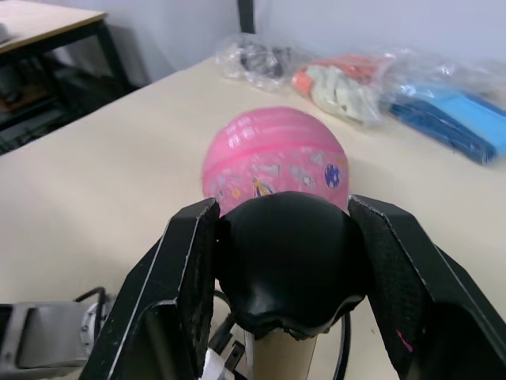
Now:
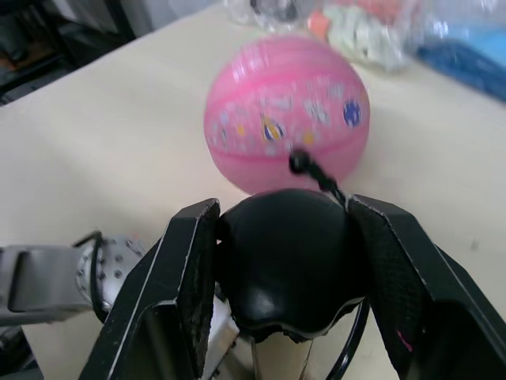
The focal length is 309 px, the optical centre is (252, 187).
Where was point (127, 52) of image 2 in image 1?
[125, 104]
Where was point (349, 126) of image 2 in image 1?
[330, 187]
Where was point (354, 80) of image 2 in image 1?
[334, 146]
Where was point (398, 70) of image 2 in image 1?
[374, 126]
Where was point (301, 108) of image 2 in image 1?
[288, 173]
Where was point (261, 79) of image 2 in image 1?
[253, 148]
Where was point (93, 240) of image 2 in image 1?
[98, 294]
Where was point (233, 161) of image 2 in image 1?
hidden
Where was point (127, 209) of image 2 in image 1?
[127, 259]
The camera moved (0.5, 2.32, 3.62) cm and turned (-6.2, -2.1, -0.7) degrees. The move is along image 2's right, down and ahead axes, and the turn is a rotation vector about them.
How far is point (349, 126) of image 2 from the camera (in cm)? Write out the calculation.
Match in image 1: (330, 187)
Lens distortion: small
Corrected for the turn = (330, 187) rotated by (6.2, 2.1, 0.7) degrees = (343, 154)
Parallax in y = 154 − 126 = 28 px
Pixels from centre = 154 − 187 = -33 px
Depth = (focal length × move down − pixels from centre × move ahead) ÷ parallax = (309 × 2.32 − (-33) × 3.62) ÷ 28 = (716.88 − (-119.46)) ÷ 28 = 836.34 ÷ 28 = 29.9 cm
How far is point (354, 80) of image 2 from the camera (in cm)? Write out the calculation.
Match in image 1: (334, 146)
Lens distortion: small
Corrected for the turn = (334, 146) rotated by (6.2, 2.1, 0.7) degrees = (349, 112)
Parallax in y = 112 − 80 = 32 px
Pixels from centre = 112 − 187 = -75 px
Depth = (focal length × move down − pixels from centre × move ahead) ÷ parallax = (309 × 2.32 − (-75) × 3.62) ÷ 32 = (716.88 − (-271.5)) ÷ 32 = 988.38 ÷ 32 = 30.9 cm
